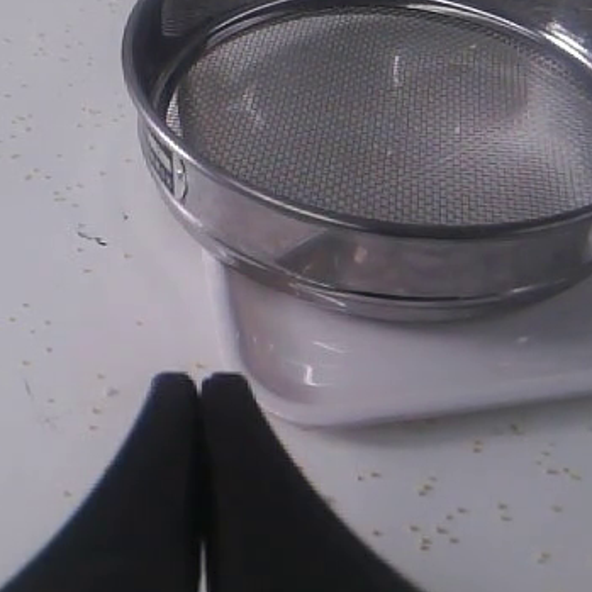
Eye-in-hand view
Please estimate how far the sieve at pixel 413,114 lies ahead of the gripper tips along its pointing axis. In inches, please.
9.5 inches
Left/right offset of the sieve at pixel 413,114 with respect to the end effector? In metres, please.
Right by 0.093 metres
